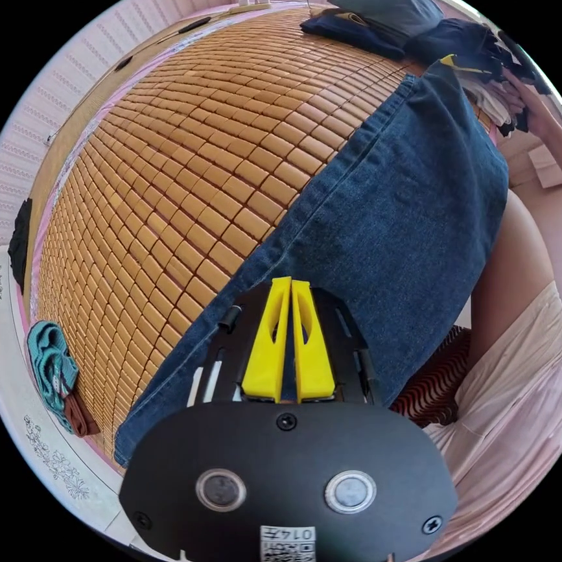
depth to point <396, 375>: 0.176 metres.
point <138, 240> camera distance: 0.220 metres.
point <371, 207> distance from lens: 0.175 metres.
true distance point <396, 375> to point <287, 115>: 0.368 metres.
